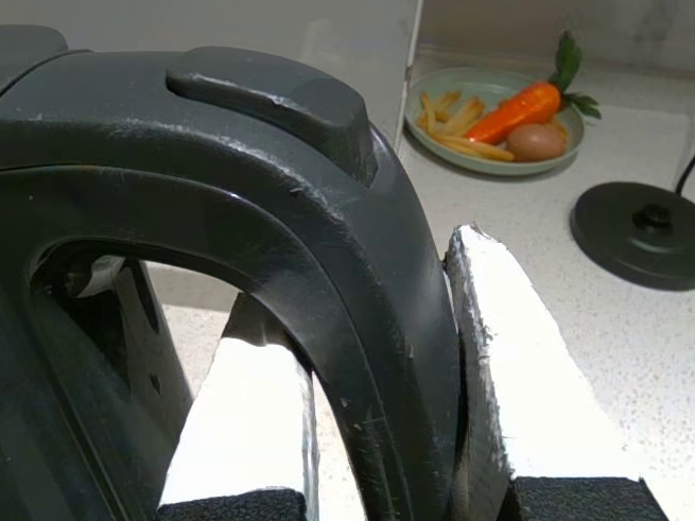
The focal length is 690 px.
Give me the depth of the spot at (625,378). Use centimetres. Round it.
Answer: 54
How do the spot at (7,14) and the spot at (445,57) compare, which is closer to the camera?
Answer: spot at (7,14)
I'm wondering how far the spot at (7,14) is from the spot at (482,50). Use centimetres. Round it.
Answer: 57
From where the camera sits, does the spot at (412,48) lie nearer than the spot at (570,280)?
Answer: Yes
